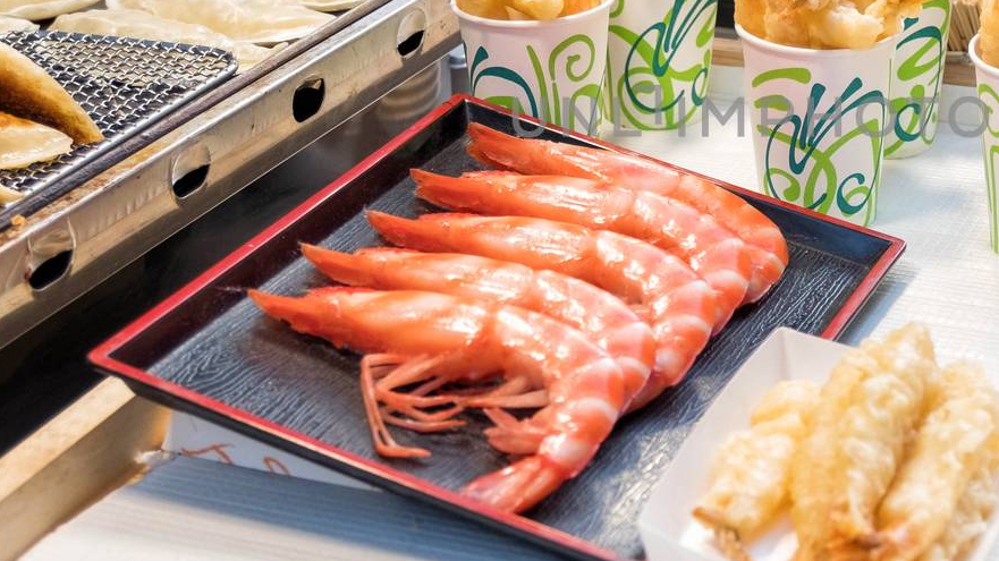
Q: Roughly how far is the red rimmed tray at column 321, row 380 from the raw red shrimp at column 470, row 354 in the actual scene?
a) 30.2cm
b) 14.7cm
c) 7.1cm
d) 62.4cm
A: c)
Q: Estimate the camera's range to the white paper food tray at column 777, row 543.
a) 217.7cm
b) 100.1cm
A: b)
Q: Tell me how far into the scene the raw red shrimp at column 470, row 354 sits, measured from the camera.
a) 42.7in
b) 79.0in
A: a)
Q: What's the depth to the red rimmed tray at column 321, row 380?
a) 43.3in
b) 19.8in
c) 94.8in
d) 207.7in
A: a)
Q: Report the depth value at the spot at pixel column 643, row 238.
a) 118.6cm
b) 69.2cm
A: a)
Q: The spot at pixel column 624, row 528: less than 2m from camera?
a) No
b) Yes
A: b)
